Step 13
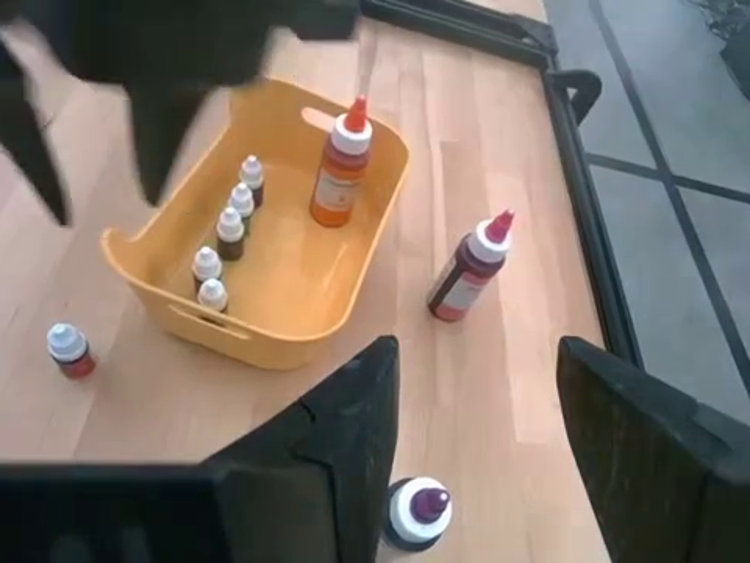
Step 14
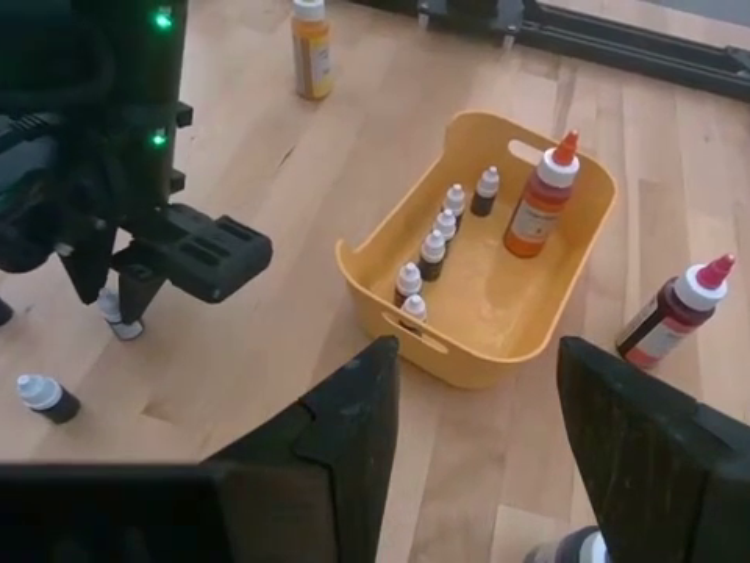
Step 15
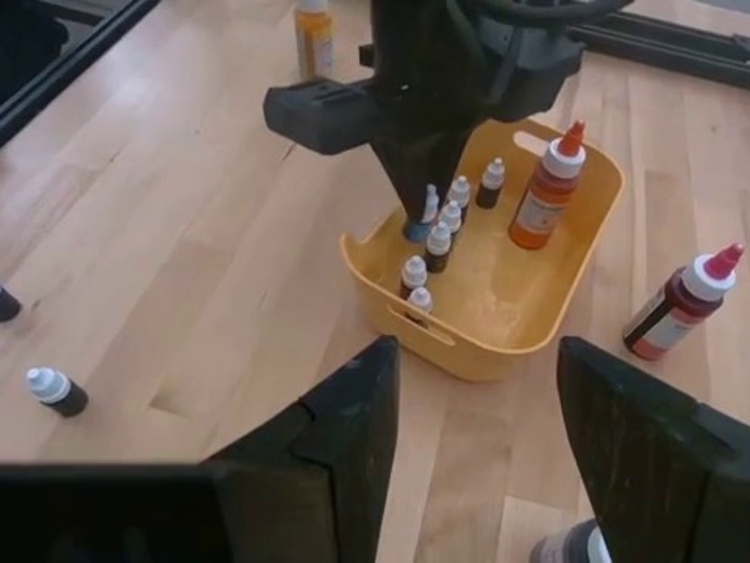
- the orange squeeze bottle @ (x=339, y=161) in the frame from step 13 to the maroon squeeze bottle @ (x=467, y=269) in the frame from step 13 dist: 5 inches.
